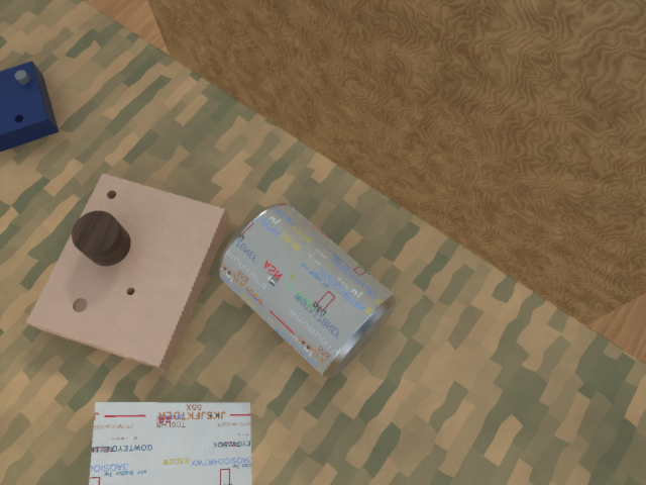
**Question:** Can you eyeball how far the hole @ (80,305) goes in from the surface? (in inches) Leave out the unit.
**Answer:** 0.2

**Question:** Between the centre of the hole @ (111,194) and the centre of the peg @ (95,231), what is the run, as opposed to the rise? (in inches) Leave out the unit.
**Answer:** 1.7

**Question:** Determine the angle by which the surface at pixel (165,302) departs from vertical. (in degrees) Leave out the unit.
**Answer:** 90

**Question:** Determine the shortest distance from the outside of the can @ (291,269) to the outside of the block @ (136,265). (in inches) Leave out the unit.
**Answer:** 0.8

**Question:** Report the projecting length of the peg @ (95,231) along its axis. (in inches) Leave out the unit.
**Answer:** 1.1

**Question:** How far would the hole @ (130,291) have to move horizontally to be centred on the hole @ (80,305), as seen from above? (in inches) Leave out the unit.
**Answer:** 1.5

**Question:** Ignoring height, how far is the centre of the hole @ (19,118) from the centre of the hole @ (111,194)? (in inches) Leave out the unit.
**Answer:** 4.5

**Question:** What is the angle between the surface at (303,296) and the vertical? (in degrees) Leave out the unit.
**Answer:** 71

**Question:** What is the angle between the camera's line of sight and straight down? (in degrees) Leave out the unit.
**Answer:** 21

